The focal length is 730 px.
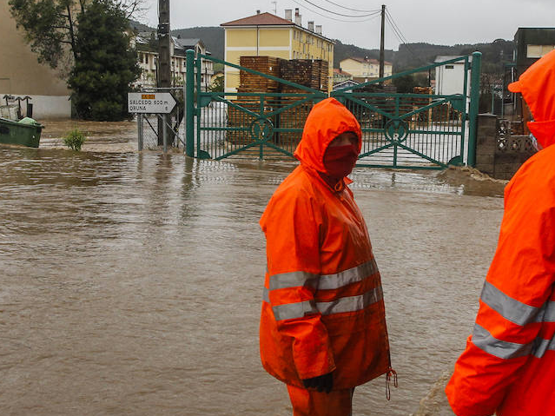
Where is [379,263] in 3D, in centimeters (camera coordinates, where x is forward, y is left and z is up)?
(775, -108, -58)

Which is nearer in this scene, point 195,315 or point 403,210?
point 195,315

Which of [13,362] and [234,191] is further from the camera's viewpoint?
[234,191]

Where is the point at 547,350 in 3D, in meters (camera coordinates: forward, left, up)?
(1.99, -0.73, -0.39)

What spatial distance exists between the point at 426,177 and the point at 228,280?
961 cm

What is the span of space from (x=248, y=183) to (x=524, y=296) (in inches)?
491

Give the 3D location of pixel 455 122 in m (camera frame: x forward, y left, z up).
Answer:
(17.60, -4.31, 2.06)

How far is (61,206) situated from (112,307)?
563 cm

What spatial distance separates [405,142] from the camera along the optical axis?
17.4 m

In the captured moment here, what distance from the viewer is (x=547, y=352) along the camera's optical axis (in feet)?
6.54

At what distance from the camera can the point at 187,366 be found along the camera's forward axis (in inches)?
190

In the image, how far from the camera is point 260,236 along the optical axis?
29.9ft

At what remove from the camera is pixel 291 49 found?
6844 centimetres

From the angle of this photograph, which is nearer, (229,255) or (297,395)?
(297,395)

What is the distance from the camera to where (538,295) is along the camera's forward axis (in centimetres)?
190

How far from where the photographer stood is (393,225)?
33.3 ft

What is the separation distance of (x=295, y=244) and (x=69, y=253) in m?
5.88

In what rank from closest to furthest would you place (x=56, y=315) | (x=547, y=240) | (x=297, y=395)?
(x=547, y=240) < (x=297, y=395) < (x=56, y=315)

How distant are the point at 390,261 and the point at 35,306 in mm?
3720

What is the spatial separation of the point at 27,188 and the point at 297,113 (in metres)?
9.03

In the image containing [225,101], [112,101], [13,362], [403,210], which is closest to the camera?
[13,362]

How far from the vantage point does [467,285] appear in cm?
703

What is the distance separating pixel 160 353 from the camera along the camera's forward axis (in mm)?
5024
